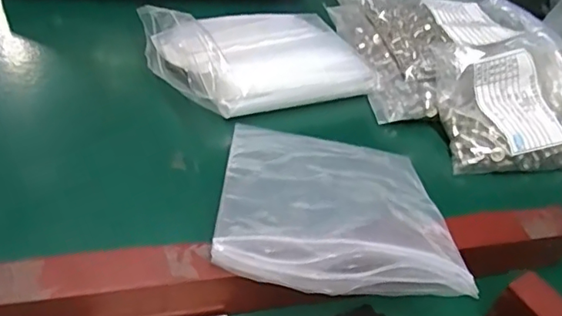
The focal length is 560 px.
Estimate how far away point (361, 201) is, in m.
0.376
